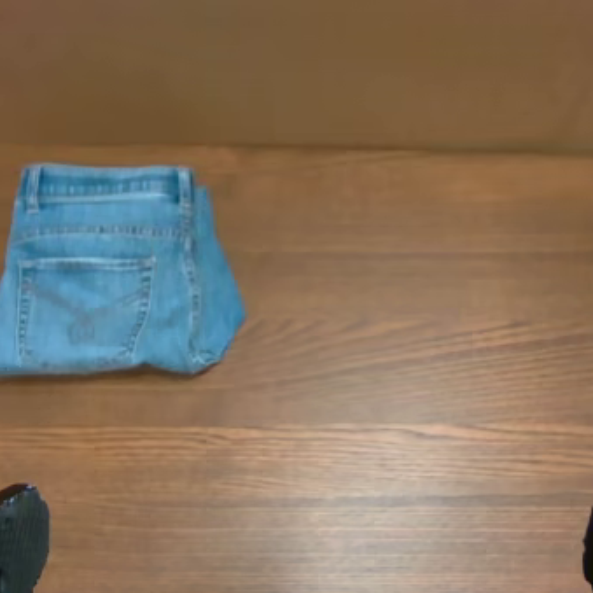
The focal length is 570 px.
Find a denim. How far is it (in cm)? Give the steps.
Pixel: (118, 296)
Edges: (4, 270), (230, 270)
Size in the image = 230 − 4 = 226 px
Real size ≈ 23.5 cm
Depth = focal length × real size ÷ size in the image = 570 × 23.5 ÷ 226 = 59.3 cm
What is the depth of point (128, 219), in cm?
61.2
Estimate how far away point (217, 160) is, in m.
0.737
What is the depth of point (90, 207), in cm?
61.2
